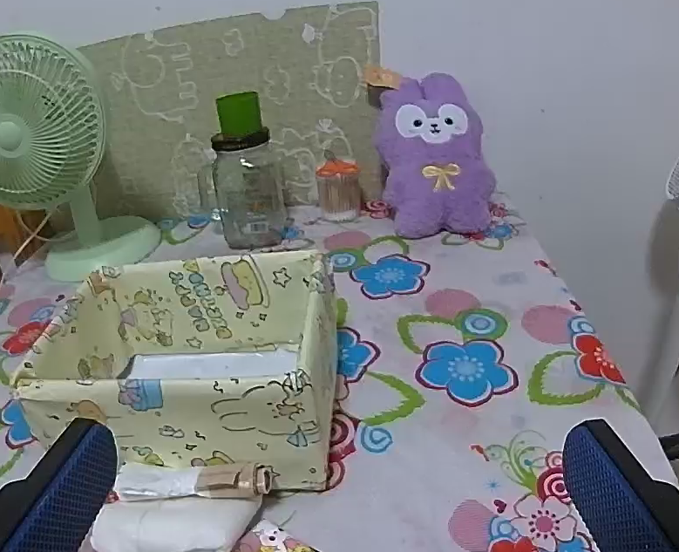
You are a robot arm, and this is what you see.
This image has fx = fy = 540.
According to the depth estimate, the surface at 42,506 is 7.7 cm from the camera.
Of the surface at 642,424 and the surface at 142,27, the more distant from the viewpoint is the surface at 142,27.
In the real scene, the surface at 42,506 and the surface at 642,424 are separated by 38.2 cm, point to point.
